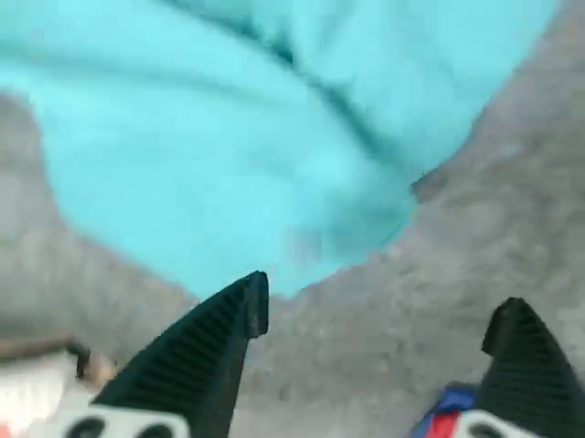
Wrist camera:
[request] How far does the camera sit from the point at (235, 140)?
[reply] The camera's distance to the point at (235, 140) comes out to 18.4 cm.
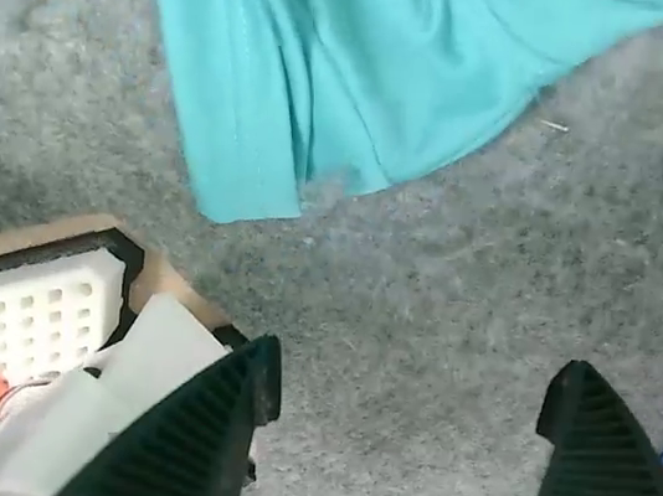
[request] How far does the camera sit from the point at (404, 438)?
[reply] The camera's distance to the point at (404, 438) comes out to 22.3 cm.
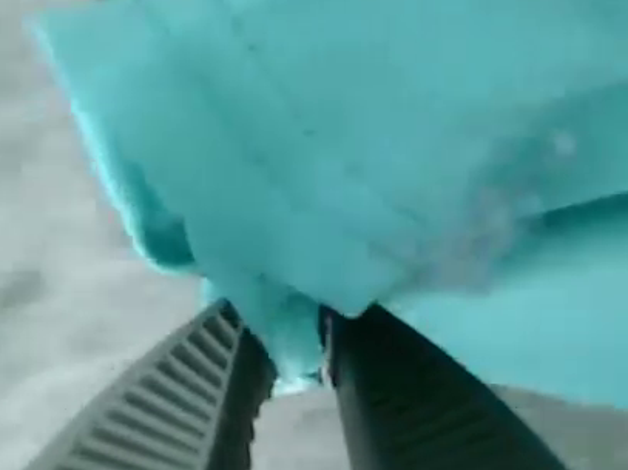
[request] How far does the camera sit from the point at (204, 329)?
[reply] The camera's distance to the point at (204, 329) comes out to 11.2 cm.
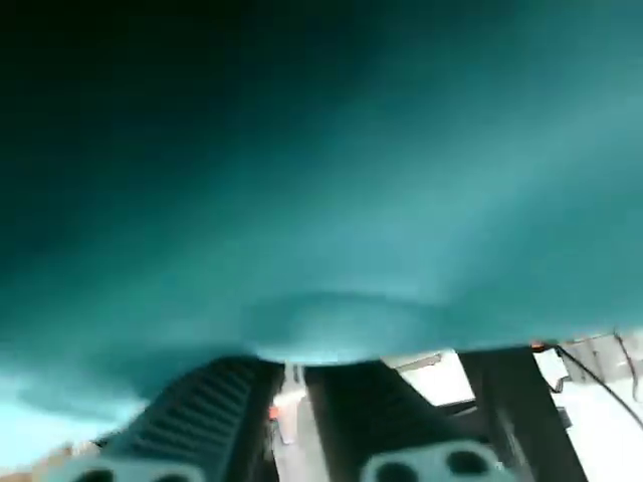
[request] How far does the camera sit from the point at (238, 448)?
[reply] The camera's distance to the point at (238, 448) comes out to 8.2 cm.
